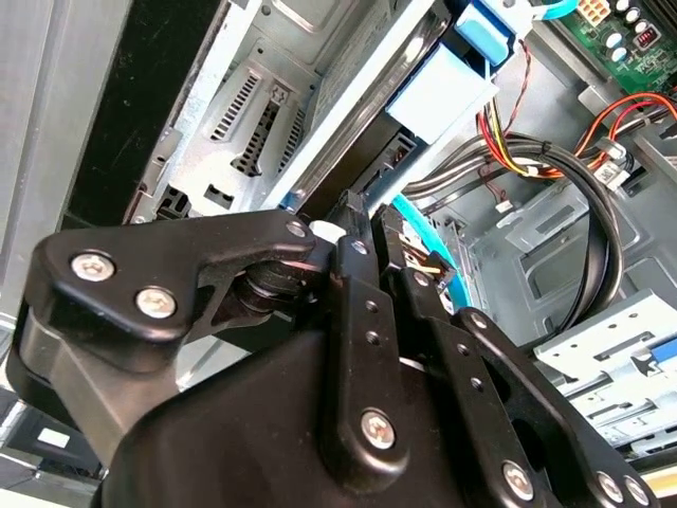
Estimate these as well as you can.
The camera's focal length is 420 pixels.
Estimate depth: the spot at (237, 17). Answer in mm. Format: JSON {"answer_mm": 113}
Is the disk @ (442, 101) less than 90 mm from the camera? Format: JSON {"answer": false}
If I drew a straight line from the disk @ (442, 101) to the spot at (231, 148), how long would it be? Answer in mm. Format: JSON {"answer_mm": 109}
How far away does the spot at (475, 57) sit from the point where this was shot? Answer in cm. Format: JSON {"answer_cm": 12.9}
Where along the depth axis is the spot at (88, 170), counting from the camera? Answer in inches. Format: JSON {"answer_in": 5.5}
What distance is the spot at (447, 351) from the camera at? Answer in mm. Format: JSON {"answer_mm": 92}
